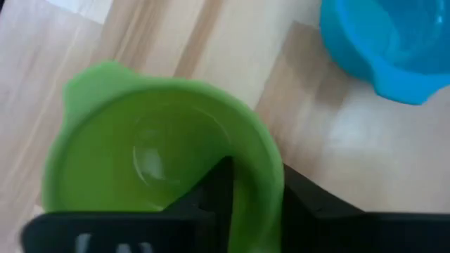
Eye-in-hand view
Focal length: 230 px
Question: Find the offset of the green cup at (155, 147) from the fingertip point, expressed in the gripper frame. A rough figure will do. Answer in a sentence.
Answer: I can touch the green cup at (155, 147) with my fingertips by moving 4 cm to the left, 1 cm up and 0 cm back.

